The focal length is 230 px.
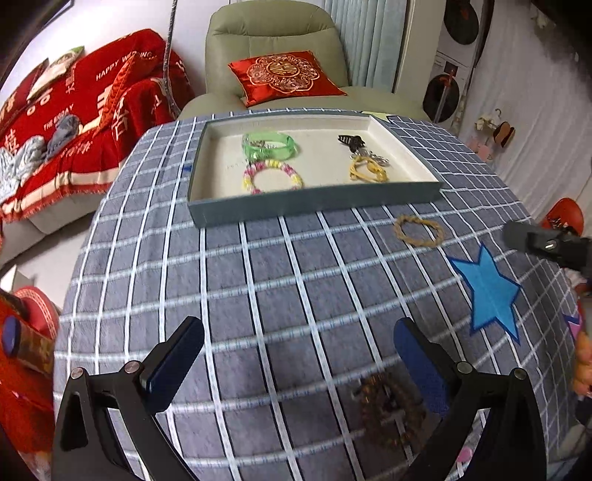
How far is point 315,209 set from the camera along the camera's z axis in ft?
0.747

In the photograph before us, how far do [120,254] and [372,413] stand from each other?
10.69 inches

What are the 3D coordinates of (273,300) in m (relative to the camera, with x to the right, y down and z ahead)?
(-0.020, 0.037, 0.174)

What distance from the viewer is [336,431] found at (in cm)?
11.7

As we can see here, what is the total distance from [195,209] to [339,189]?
0.448ft

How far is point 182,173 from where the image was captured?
26.9cm

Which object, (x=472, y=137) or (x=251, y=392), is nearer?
(x=251, y=392)

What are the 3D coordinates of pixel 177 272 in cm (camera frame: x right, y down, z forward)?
(-10.8, 1.7, 18.3)

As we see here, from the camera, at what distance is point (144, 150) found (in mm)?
311

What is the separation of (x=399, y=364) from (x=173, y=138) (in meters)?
0.467

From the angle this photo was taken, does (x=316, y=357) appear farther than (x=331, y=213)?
No

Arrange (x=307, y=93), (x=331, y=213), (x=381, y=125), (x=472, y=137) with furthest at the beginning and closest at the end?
1. (x=472, y=137)
2. (x=307, y=93)
3. (x=381, y=125)
4. (x=331, y=213)

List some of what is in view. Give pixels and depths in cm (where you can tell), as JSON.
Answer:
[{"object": "cord bracelet", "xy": [367, 169]}, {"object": "tray", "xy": [315, 202], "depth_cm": 21.8}, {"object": "bench", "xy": [259, 281], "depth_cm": 18.3}, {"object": "bangle", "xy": [269, 145]}, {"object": "dark beaded bracelet", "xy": [389, 403]}, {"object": "hair clip", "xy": [350, 141], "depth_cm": 30.4}]

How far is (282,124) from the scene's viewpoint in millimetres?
337

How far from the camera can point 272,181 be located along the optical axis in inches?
10.02

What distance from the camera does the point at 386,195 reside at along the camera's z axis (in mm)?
233

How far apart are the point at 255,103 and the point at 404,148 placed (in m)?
0.688

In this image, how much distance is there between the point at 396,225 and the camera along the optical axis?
22.5 cm
